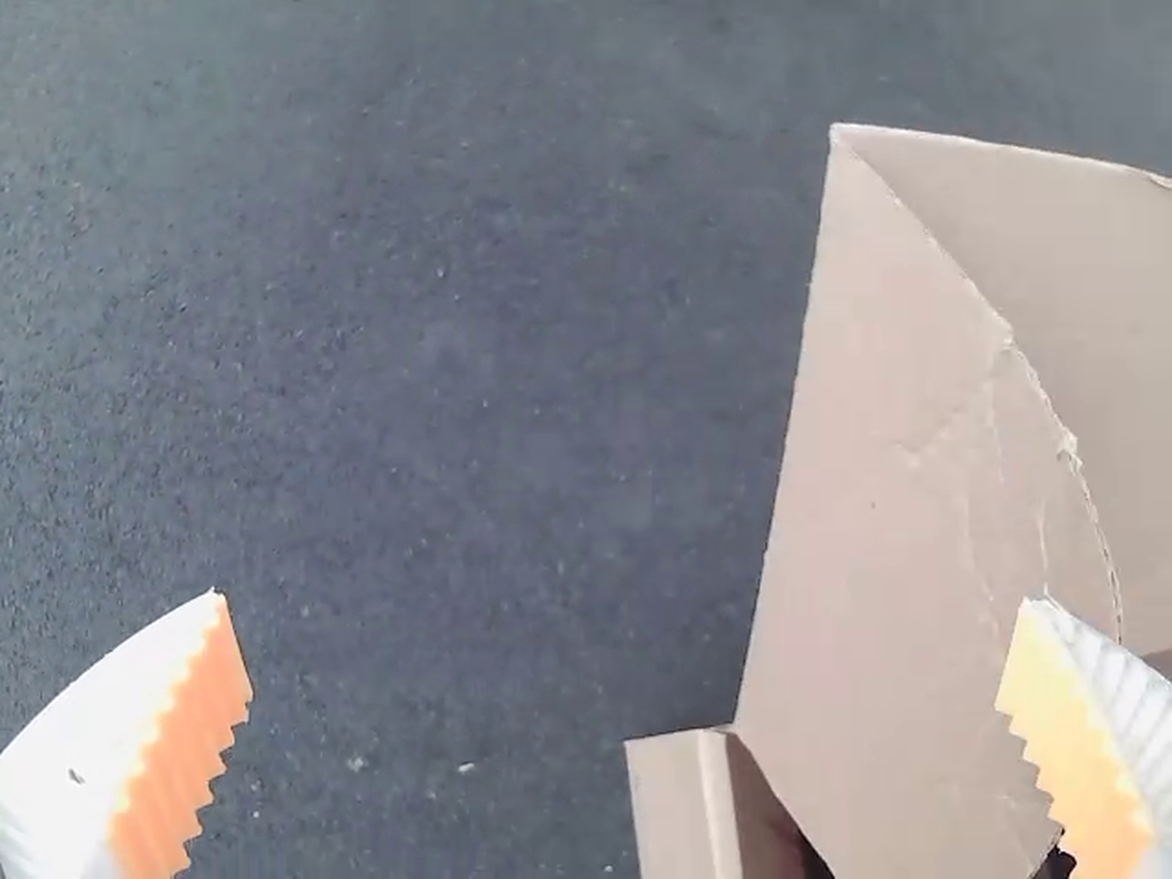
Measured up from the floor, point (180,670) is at 180 millimetres.
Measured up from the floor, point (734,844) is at 89 millimetres.
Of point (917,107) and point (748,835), point (917,107) is lower.
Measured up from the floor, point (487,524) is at 0 millimetres.
